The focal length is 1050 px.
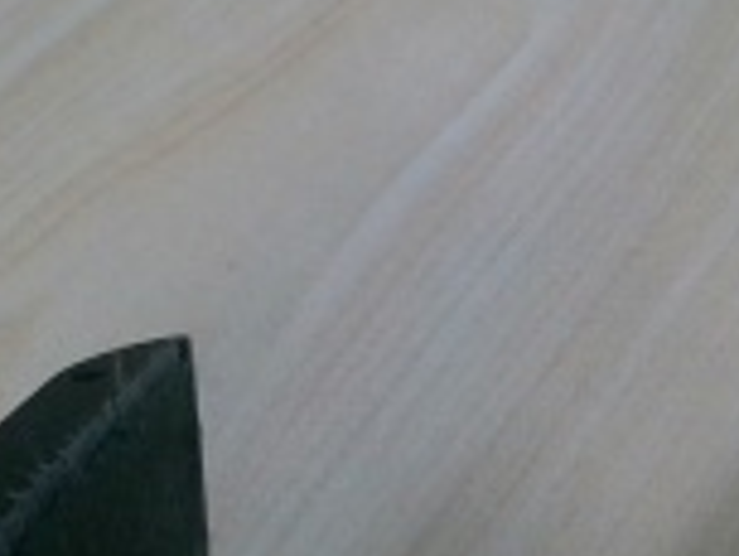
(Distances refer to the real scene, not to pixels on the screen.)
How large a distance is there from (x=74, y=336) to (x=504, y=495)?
2.51 inches

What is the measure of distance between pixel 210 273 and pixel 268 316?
1.1 centimetres

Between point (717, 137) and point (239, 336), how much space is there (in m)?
0.078

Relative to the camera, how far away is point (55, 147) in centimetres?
16.8

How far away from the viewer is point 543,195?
6.13 inches

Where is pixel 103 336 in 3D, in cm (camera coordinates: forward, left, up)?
(15.2, 3.6, -0.8)

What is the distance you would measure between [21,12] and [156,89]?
0.029m

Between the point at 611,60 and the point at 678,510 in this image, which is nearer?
the point at 678,510

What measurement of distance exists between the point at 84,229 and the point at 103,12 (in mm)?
42

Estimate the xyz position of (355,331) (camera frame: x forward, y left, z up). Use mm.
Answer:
(148, 2, -7)

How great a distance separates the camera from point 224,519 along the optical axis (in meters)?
0.137

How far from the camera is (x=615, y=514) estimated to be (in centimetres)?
13.1

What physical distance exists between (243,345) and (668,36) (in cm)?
8.4

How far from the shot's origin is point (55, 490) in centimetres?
7.3

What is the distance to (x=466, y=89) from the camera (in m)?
0.167

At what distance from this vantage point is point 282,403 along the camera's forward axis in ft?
0.472

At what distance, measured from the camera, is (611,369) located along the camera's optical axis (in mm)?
141

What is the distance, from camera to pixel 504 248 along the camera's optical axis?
15.2cm

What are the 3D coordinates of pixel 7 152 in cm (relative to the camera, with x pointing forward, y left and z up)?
(16.9, 5.4, 1.9)

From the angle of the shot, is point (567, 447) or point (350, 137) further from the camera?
point (350, 137)

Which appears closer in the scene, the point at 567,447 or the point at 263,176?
the point at 567,447
